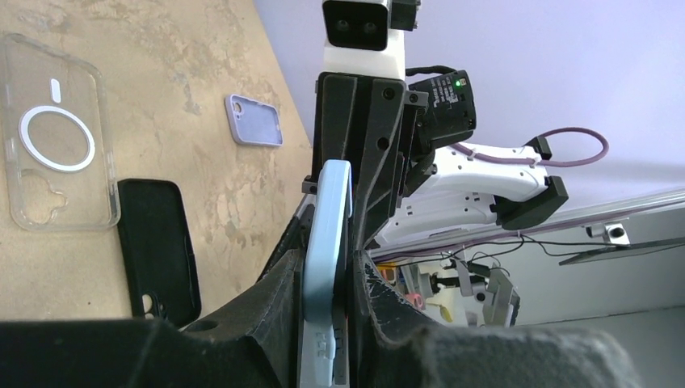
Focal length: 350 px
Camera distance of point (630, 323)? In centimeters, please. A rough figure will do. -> 299 centimeters
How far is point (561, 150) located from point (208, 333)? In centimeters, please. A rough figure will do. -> 89 centimeters
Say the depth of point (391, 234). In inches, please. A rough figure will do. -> 23 inches
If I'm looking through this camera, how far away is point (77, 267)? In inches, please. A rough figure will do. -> 11 inches
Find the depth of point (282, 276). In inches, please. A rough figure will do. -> 4 inches
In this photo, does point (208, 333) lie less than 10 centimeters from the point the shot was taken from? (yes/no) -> yes
